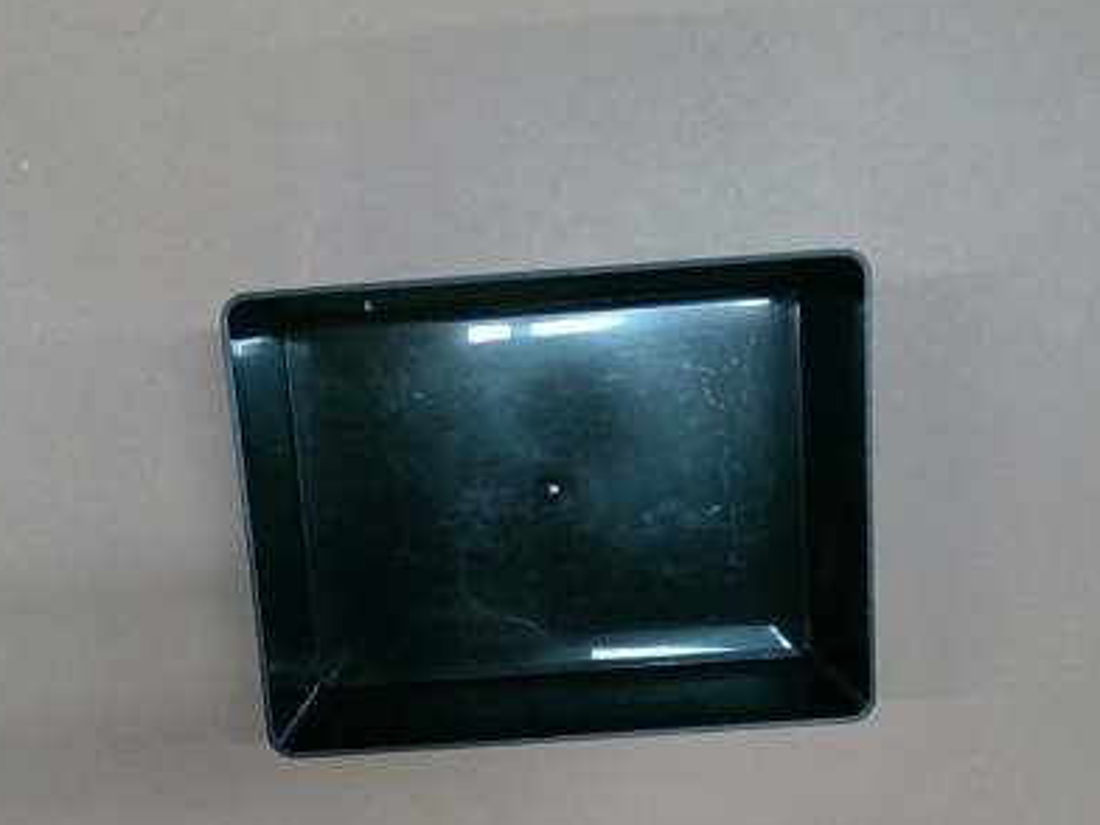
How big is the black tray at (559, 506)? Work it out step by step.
Actual size: about 32.6 cm
Edge pixels: (249, 523), (865, 484)
Apparent size = sqrt((865 - 249)^2 + (523 - 484)^2) = 617 px
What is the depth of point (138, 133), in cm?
61.0
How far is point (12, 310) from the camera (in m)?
0.630
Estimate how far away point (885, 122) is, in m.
0.600
